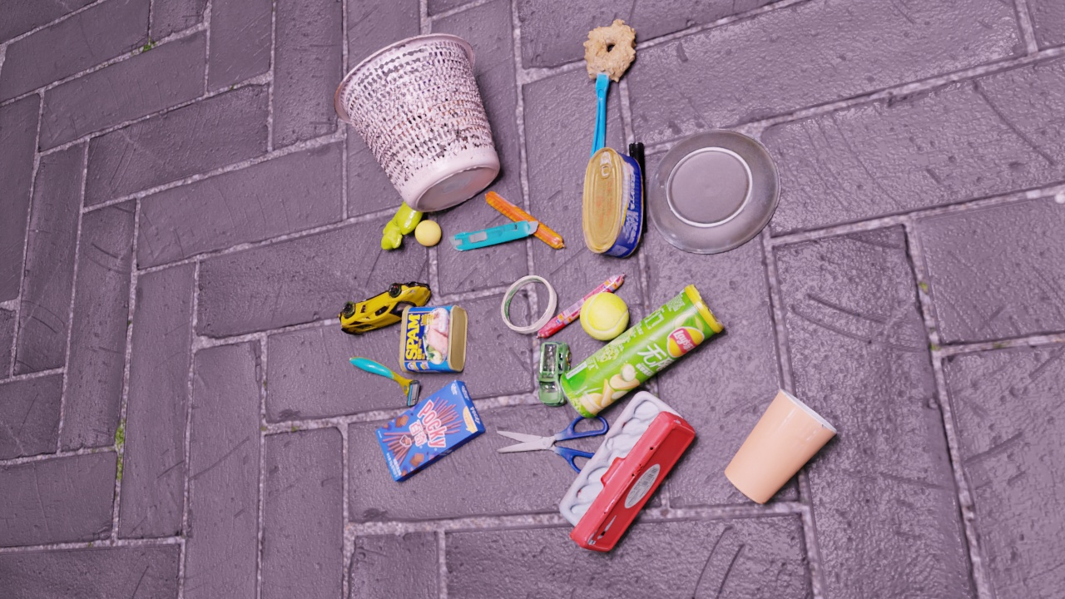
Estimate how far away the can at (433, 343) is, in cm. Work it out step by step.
Edge pixels: (400, 338), (467, 338)
True span parallel to the image plane ≈ 9.9 cm
Apparent span = 467 − 400 = 67 px
Focal length ≈ 760 px
Depth = focal length × true span ÷ apparent span = 760 × 9.9 ÷ 67 = 112.3 cm
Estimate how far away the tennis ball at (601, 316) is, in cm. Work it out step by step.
Edge pixels: (579, 316), (629, 316)
True span parallel to the image plane ≈ 6.8 cm
Apparent span = 629 − 579 = 50 px
Depth = focal length × true span ÷ apparent span = 760 × 6.8 ÷ 50 = 103.4 cm
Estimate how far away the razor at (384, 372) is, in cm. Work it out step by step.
Edge pixels: (354, 356), (417, 403)
True span parallel to the image plane ≈ 11.9 cm
Apparent span = √((417 − 354)² + (403 − 356)²) = 79 px
Depth = focal length × true span ÷ apparent span = 760 × 11.9 ÷ 79 = 114.5 cm
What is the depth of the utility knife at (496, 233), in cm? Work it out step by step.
Edge pixels: (453, 244), (537, 226)
True span parallel to the image plane ≈ 12.9 cm
Apparent span = √((537 − 453)² + (244 − 226)²) = 86 px
Depth = focal length × true span ÷ apparent span = 760 × 12.9 ÷ 86 = 114.0 cm
